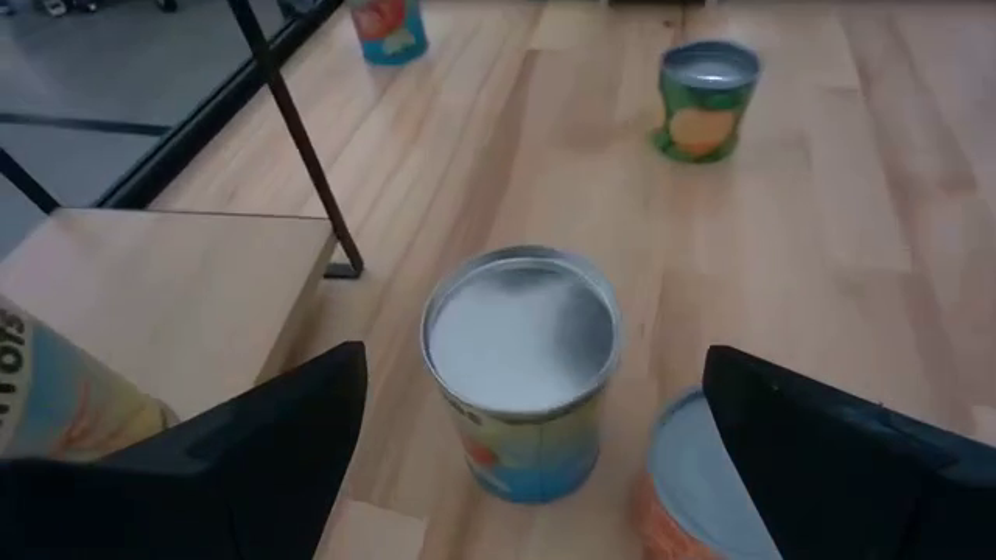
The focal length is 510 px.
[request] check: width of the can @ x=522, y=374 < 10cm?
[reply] Yes.
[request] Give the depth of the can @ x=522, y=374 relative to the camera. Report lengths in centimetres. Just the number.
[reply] 16.2
